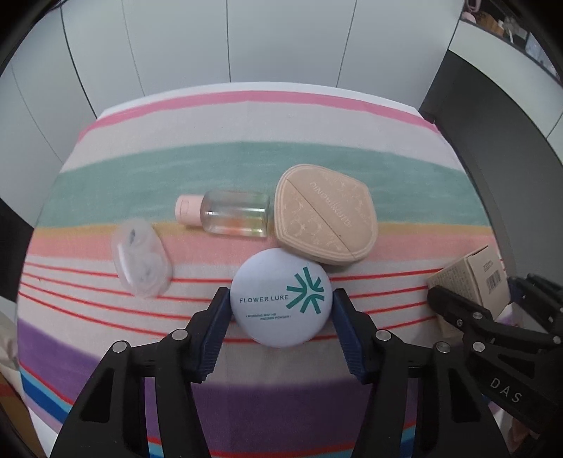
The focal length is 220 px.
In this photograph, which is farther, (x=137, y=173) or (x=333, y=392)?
(x=137, y=173)

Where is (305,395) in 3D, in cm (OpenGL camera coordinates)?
(1.5, -9.3, -10.2)

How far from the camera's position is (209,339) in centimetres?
7.9

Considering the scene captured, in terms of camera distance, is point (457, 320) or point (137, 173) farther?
point (137, 173)

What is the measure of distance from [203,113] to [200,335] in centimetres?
23.1

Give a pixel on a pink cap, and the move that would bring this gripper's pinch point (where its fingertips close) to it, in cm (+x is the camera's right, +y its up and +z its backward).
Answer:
(189, 210), offset (-5.6, 5.2, 0.5)

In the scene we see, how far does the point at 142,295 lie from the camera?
11.7 centimetres

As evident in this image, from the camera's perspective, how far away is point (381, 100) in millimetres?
260

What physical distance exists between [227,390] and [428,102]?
6.347 ft

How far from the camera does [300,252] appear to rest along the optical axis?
4.48 inches

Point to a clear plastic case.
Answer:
[140, 262]

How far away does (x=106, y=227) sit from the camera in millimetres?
139

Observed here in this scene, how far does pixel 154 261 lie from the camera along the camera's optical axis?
4.81 inches

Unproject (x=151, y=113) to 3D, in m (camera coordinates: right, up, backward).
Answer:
(-0.167, 0.162, -0.210)

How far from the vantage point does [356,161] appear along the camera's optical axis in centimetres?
18.6

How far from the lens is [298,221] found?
0.382 ft

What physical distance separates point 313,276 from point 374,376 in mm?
65

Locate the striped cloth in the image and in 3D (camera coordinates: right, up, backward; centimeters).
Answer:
(246,166), at (-2.8, 6.0, -17.2)

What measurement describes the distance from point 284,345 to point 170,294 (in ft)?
0.256

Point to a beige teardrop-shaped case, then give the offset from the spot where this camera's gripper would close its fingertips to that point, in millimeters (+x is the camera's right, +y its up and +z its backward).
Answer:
(325, 215), offset (26, 47, 12)

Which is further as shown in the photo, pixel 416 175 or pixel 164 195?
pixel 416 175

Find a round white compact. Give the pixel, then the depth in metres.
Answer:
(280,297), 0.112 metres
